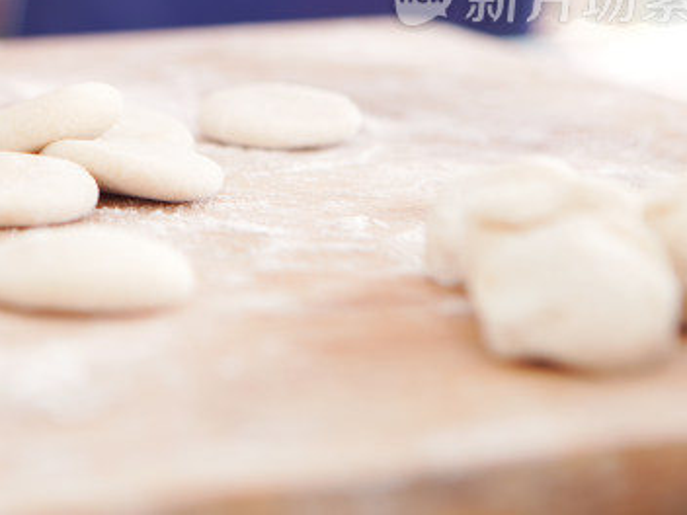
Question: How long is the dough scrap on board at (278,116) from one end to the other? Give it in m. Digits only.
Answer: 0.041

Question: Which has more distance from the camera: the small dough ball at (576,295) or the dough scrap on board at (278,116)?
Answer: dough scrap on board

